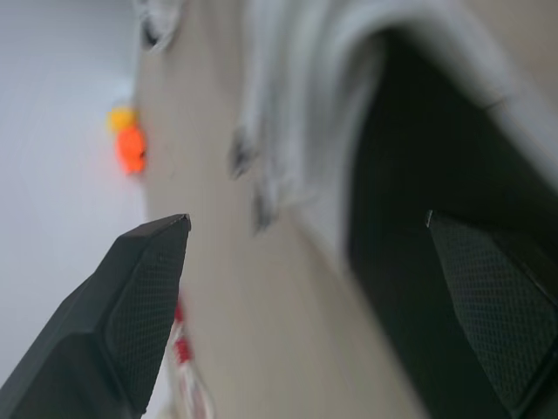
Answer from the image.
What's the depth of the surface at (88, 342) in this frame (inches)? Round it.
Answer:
2 inches.
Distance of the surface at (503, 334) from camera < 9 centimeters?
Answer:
Yes.
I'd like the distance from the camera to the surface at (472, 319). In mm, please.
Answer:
78 millimeters.
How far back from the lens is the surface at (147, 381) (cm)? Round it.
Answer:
7 centimeters.
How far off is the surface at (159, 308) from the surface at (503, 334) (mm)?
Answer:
71 millimeters.
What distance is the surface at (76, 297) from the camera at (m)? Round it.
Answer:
0.06 meters.
